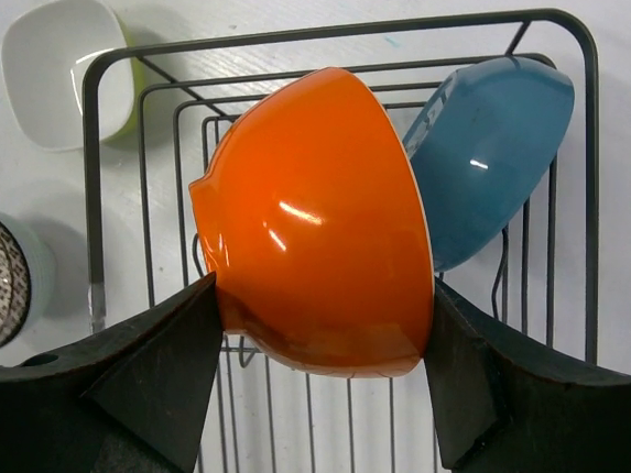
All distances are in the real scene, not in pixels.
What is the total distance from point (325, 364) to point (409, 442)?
23.7cm

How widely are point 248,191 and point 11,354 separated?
0.402 meters

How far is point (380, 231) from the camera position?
114 mm

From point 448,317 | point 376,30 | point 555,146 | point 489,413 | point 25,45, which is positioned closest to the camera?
point 489,413

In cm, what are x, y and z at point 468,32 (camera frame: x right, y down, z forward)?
(10.5, -14.0, 28.7)

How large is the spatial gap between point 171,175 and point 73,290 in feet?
0.455

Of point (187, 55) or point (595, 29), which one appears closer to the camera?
point (595, 29)

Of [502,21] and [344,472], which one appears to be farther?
[344,472]

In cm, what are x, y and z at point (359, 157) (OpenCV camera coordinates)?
(1.2, -2.1, 11.7)

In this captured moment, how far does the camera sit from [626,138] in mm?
273

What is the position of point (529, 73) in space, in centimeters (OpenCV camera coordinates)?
(9.3, -7.1, 18.1)

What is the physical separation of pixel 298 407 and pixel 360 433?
5.2 centimetres

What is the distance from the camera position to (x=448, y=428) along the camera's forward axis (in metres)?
0.102

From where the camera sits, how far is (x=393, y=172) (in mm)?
115

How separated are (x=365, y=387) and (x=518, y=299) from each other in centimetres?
13.0

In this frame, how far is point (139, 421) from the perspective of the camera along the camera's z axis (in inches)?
3.41

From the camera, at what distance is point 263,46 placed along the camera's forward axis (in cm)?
32.2

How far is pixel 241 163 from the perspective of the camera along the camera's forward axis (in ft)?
0.421

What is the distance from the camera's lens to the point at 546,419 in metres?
0.053

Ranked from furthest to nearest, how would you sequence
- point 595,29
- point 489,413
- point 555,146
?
point 595,29
point 555,146
point 489,413

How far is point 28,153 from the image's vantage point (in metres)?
0.379

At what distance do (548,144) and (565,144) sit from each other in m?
0.142

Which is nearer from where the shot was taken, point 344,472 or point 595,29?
point 595,29
